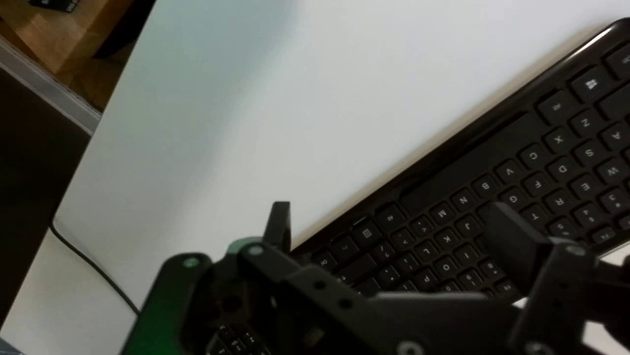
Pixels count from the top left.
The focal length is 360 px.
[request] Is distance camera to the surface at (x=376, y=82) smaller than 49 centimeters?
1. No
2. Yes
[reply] 2. Yes
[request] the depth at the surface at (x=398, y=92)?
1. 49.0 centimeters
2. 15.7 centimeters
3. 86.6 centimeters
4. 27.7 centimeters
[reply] 4. 27.7 centimeters
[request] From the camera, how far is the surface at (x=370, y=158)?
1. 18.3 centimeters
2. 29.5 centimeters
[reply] 2. 29.5 centimeters
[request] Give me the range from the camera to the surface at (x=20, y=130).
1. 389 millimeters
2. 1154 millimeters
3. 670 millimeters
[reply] 2. 1154 millimeters
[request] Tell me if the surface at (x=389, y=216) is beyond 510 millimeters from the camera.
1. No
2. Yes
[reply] 1. No
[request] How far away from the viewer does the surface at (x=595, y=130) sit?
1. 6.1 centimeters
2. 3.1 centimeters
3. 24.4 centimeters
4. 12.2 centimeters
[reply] 3. 24.4 centimeters
